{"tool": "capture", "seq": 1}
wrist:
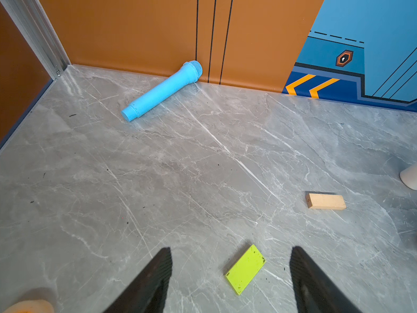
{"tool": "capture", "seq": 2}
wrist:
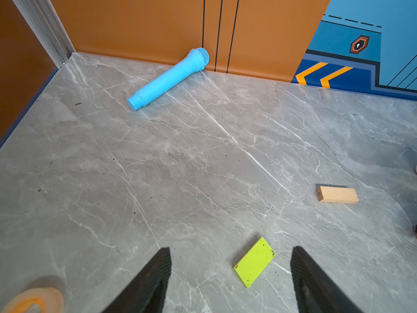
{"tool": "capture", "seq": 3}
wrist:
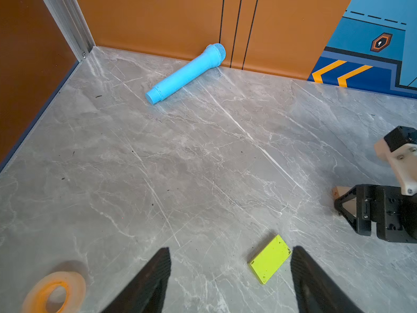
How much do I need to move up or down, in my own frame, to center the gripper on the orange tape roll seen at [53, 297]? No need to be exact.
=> 15 centimetres down
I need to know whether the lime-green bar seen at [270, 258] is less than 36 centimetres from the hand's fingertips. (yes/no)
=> Yes
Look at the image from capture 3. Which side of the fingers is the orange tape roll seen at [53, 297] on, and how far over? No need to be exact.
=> 21 centimetres to the left
